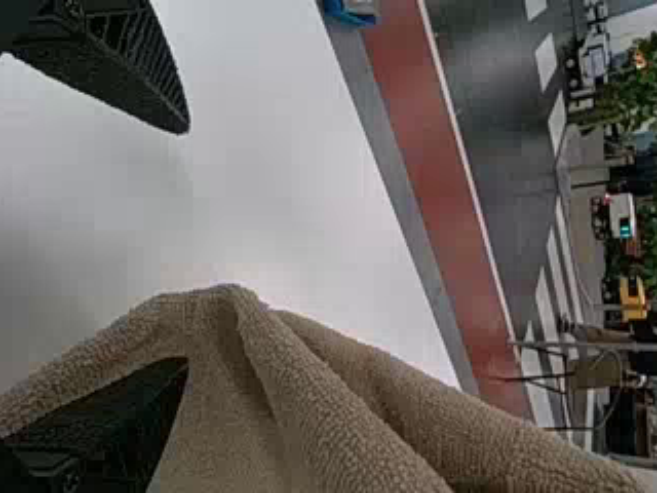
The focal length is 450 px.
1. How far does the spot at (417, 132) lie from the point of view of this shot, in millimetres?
2520 mm.
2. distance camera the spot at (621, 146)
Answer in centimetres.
690.4 cm.
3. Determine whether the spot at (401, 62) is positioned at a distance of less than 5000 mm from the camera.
Yes.
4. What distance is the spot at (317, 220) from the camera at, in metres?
0.337 m.
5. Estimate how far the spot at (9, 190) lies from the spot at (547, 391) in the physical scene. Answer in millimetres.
4592 mm.
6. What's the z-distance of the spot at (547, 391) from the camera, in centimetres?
398.8 cm.
